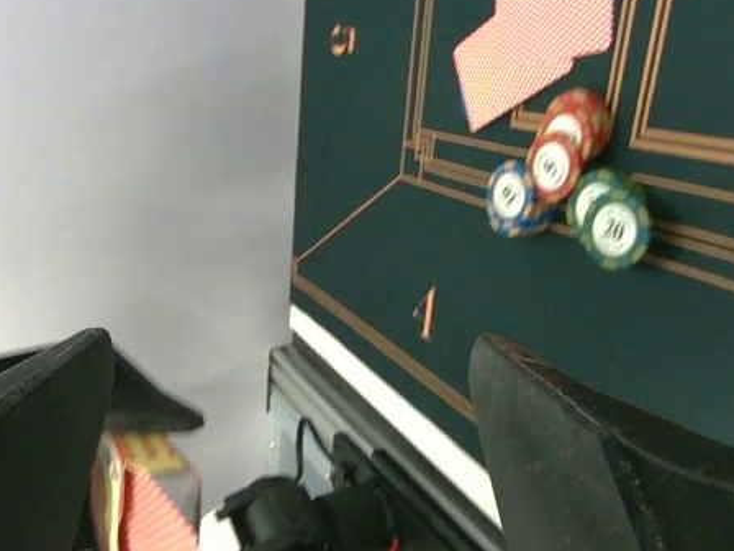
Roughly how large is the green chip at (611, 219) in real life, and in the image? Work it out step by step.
Real span ≈ 3.9 cm
Edges: (599, 195), (633, 262)
Apparent span = √((633 - 599)² + (262 - 195)²) = 75 px
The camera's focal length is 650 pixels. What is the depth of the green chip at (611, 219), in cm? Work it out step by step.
Distance from the camera = focal length · real span / apparent span = 650 · 3.9 / 75 = 33.8 cm
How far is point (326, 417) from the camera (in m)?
0.714
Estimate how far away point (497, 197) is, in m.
0.403
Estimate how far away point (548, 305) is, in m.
0.403
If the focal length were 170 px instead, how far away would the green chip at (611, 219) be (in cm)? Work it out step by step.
Distance from the camera = focal length · real span / apparent span = 170 · 3.9 / 75 = 8.8 cm
